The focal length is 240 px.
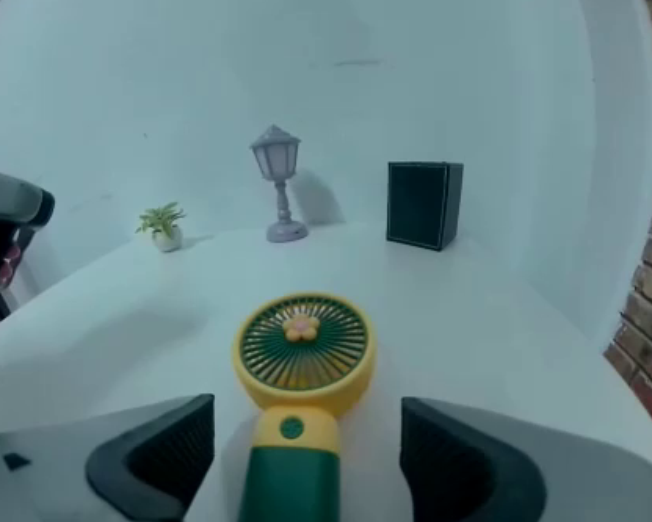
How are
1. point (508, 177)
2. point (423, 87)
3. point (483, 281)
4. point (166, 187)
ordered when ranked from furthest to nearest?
point (166, 187)
point (508, 177)
point (423, 87)
point (483, 281)

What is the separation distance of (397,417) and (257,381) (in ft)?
0.287

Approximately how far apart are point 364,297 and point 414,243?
0.150m

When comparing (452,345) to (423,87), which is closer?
(452,345)

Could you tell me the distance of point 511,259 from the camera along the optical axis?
46.4 centimetres

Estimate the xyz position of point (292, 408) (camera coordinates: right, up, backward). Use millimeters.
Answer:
(-13, -61, -87)

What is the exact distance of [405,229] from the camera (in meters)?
0.341

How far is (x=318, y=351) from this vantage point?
0.104 metres

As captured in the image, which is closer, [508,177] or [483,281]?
[483,281]

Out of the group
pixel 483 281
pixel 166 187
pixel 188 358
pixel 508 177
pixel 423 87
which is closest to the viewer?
pixel 188 358

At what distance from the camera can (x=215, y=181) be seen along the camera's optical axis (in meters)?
0.462

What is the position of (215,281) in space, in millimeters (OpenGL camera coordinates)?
(-143, -26, -287)

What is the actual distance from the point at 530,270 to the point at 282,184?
0.535 meters

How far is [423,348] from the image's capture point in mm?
167

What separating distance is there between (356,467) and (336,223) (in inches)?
16.63

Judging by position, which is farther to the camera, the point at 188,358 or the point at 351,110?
the point at 351,110

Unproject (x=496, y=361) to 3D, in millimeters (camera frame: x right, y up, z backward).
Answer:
(126, -71, -146)

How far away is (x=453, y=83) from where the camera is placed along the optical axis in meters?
0.353

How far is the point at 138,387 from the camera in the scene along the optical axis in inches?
5.14

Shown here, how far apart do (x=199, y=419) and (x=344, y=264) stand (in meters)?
0.258

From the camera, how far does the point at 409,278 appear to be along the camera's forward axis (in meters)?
0.265

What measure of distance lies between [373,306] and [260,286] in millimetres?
131

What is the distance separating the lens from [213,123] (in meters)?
0.413
